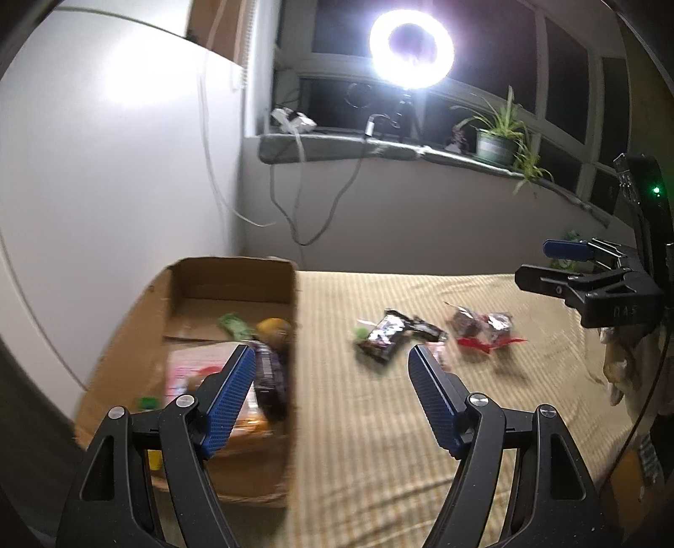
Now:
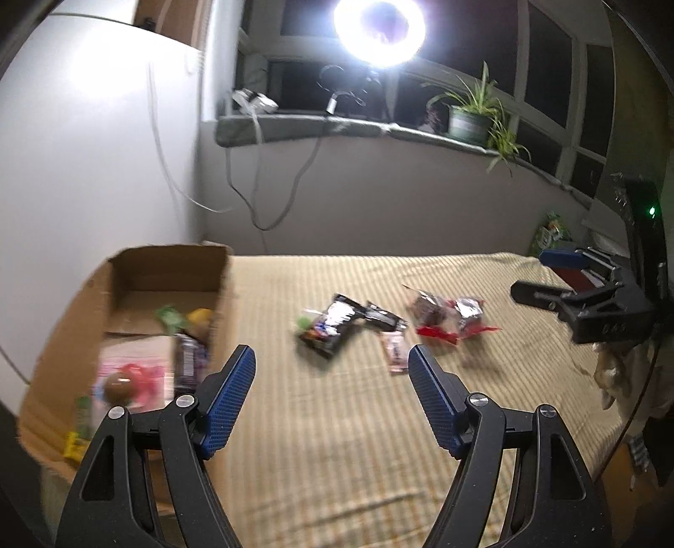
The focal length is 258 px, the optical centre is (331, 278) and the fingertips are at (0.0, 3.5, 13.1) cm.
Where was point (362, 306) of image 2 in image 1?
[410, 319]
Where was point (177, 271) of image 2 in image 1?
[239, 282]
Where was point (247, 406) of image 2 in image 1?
[313, 405]
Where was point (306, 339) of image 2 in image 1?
[365, 347]
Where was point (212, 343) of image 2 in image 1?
[293, 349]
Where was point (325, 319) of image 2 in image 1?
[380, 330]
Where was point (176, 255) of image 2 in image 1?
[238, 267]
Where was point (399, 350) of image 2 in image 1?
[443, 357]
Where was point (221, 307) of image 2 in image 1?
[297, 318]
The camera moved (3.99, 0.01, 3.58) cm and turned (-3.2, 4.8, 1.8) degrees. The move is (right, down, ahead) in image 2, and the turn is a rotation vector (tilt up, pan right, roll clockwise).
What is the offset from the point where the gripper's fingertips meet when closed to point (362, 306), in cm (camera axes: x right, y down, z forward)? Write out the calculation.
Match in image 1: (410, 319)
Lens distortion: too large to triangulate
Depth ≈ 28.2 cm
Right of the camera = (x − centre x) × depth ÷ focal length = (362 − 331) × 28.2 ÷ 258 = 3.4 cm
Down from the camera = (y − centre y) × depth ÷ focal length = (306 − 278) × 28.2 ÷ 258 = 3.1 cm
From the fingertips = (right, down, depth) − fingertips = (3.4, 3.1, 28.2) − (0.0, 3.5, 13.1) = (3.4, -0.4, 15.1) cm
Between the fingers? no
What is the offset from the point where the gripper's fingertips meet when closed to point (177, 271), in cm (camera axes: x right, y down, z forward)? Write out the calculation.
Match in image 1: (239, 282)
Lens distortion: too large to triangulate
Depth ≈ 27.1 cm
Right of the camera ≈ -18.5 cm
Down from the camera ≈ -0.8 cm
From the fingertips = (right, down, depth) − fingertips = (-18.5, -0.8, 27.1) − (0.0, 3.5, 13.1) = (-18.5, -4.3, 14.0) cm
Between the fingers? no
